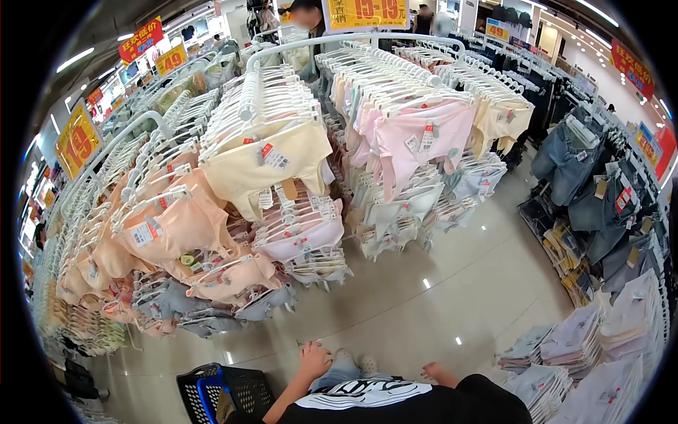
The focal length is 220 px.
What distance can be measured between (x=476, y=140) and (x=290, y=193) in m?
0.665

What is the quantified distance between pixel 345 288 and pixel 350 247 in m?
0.358

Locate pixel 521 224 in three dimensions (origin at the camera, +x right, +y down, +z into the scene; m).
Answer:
(1.594, -0.026, 1.619)

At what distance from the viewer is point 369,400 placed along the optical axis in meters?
0.232

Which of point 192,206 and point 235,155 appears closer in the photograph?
point 192,206

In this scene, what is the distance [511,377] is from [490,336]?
0.682 meters

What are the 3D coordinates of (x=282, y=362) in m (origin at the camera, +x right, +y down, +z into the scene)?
(-0.447, 0.861, 1.146)

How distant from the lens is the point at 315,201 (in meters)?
0.674

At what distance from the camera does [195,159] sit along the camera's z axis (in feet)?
1.311

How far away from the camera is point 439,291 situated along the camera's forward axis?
1.385 meters

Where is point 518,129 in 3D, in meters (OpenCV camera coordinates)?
(0.635, -0.375, 0.596)

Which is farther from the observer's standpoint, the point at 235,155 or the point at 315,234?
the point at 315,234

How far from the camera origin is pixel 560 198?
106.9 cm

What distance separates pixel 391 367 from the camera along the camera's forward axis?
1.114 m

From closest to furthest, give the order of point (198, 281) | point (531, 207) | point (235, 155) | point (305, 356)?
point (235, 155) < point (305, 356) < point (198, 281) < point (531, 207)

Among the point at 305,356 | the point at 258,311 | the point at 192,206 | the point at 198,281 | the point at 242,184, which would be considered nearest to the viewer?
the point at 192,206

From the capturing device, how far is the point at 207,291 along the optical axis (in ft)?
1.981

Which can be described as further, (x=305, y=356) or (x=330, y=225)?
(x=330, y=225)

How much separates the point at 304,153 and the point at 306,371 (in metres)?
0.513

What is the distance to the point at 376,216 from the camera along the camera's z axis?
2.603 ft

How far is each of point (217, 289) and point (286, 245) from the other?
0.990 feet

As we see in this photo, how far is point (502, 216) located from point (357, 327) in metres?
1.528

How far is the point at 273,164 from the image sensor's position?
0.453m
